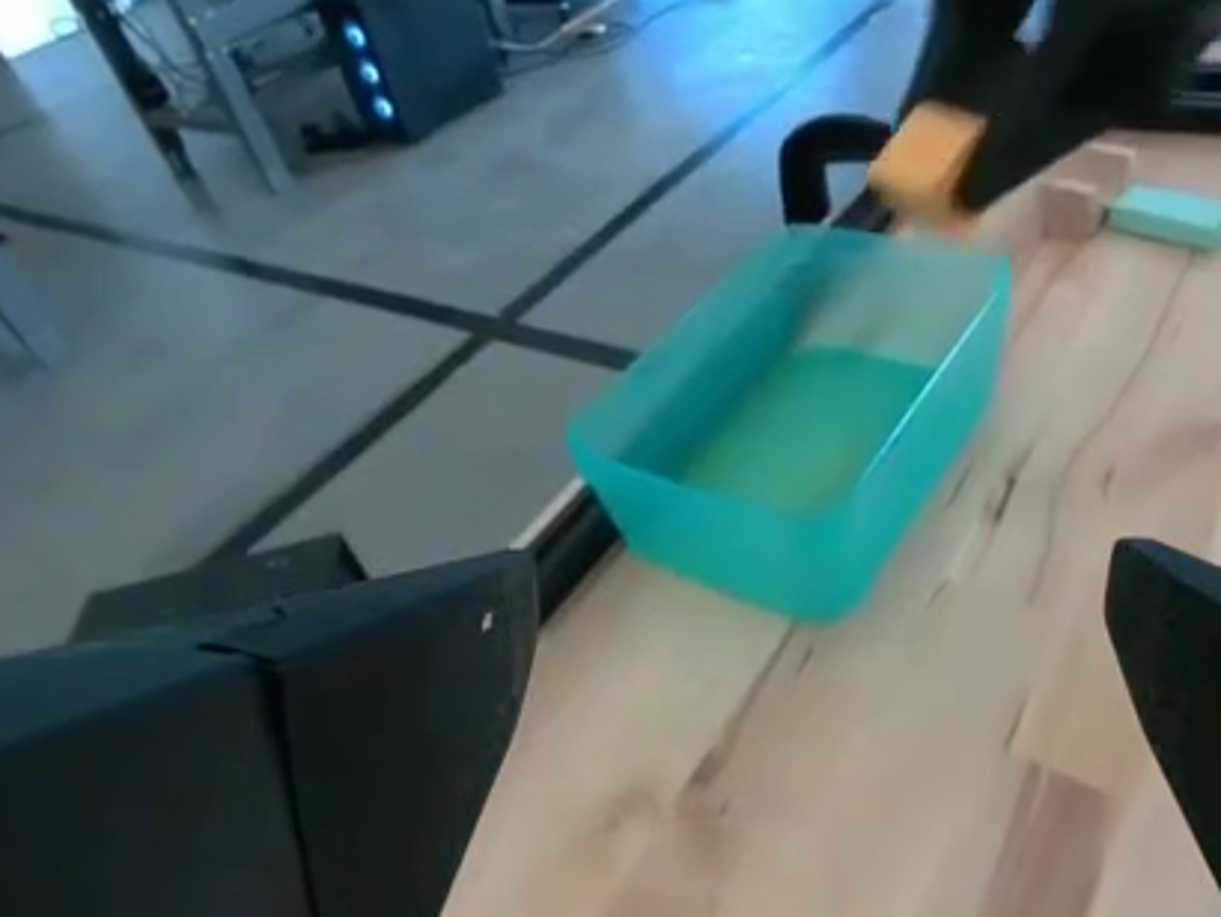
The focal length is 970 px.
Relative to the teal bin at (766, 445), tell me if the teal block at (1171, 215) is right or left in the image.
A) left B) right
B

Would a 56mm gap between the fingers be too small for the teal bin at (766, 445)?
A) Yes B) No
A

is the teal block at (1171, 215) down or up from the teal bin at (766, 445) in the frame
A) up B) down
A

